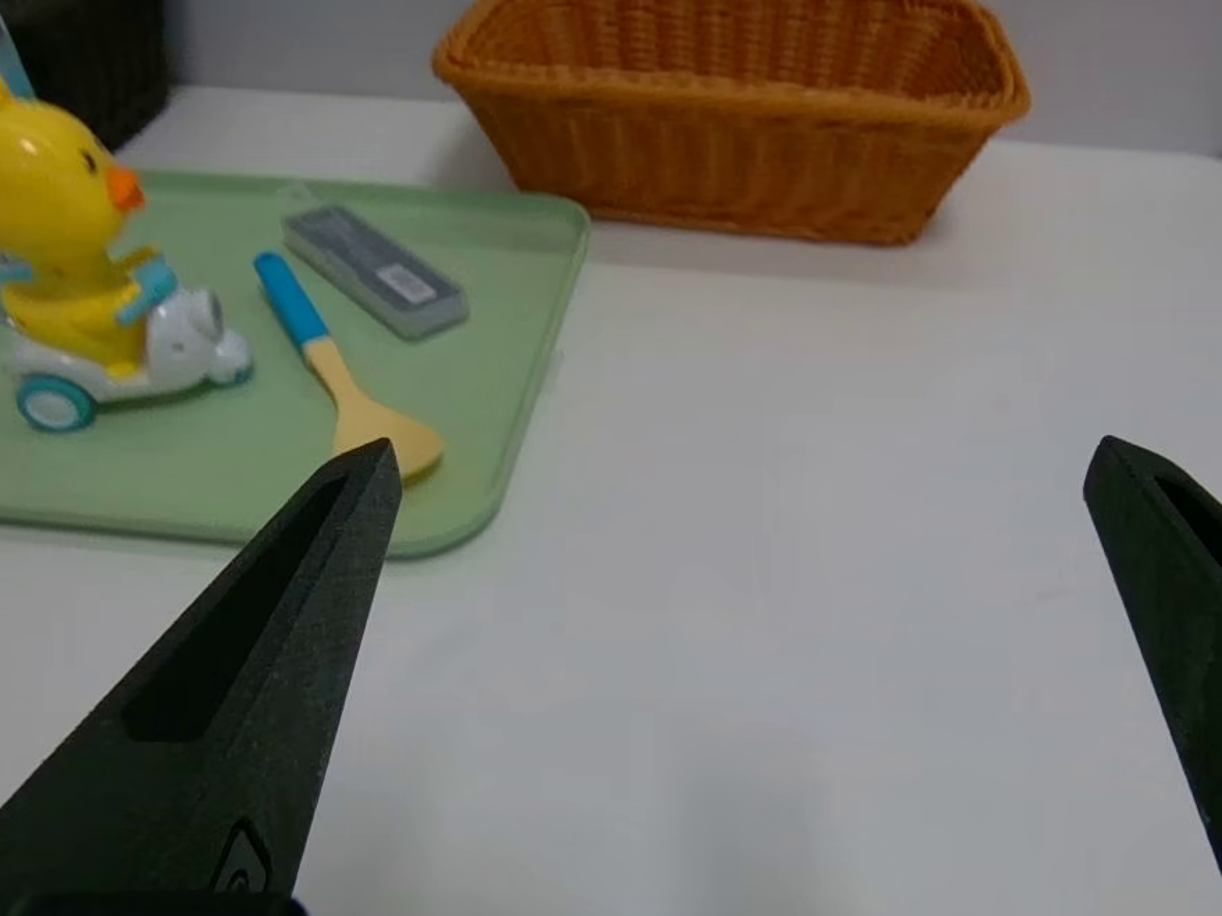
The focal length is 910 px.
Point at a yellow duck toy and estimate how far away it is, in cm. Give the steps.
Location: (46, 196)
Endpoints: (2, 252), (140, 185)
Size in pixels = sqrt((140 - 2)**2 + (252 - 185)**2) = 153 px
Physical size ~ 5.1 cm
Distance = focal length * physical size / size in pixels = 910 * 5.1 / 153 = 30.3 cm
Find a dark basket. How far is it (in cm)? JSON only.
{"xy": [89, 43], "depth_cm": 50.5}
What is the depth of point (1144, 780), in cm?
26.6
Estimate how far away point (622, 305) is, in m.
0.44
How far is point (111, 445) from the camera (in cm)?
35.9
